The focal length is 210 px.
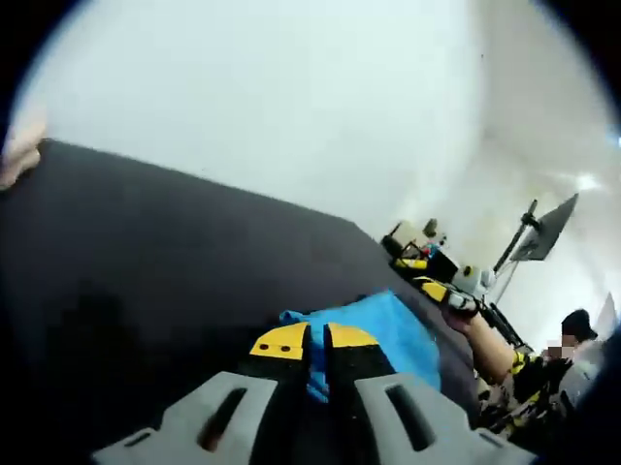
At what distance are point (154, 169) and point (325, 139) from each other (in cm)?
42.2

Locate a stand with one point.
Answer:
[506,254]

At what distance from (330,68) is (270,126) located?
0.206 m

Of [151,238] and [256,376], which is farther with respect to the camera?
[151,238]

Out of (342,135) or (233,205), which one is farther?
(342,135)

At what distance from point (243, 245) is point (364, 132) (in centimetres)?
52.1

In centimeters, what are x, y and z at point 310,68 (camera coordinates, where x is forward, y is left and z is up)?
(34.3, 0.9, 36.2)

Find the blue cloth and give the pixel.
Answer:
(383, 329)

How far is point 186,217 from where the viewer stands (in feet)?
0.784

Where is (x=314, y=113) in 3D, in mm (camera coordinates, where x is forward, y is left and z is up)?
(440, -2, 290)

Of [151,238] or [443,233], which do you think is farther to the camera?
[443,233]

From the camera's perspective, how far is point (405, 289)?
0.521m

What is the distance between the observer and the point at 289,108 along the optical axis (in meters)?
0.395

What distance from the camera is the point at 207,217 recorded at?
271 millimetres

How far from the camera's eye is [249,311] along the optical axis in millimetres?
183

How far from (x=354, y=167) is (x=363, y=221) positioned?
36.2 cm

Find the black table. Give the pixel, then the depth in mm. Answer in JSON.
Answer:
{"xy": [146, 252], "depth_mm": 151}

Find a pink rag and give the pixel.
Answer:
(19, 150)

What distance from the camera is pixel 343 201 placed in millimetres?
757

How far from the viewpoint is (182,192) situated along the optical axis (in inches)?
11.14

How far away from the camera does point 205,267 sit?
194 millimetres
